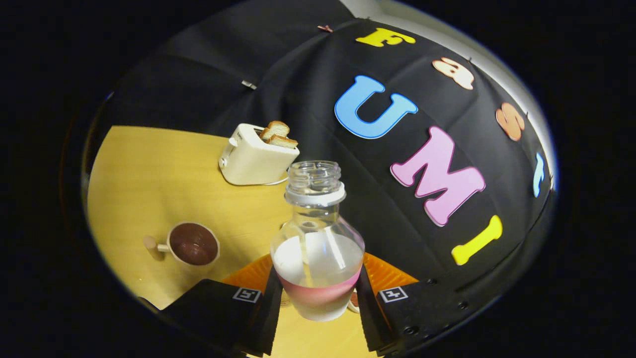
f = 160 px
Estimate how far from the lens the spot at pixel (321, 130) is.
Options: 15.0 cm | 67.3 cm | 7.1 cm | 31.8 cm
67.3 cm
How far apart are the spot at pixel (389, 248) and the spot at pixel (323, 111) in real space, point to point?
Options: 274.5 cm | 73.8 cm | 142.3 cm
73.8 cm
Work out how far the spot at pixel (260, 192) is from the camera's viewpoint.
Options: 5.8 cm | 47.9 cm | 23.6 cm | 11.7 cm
47.9 cm
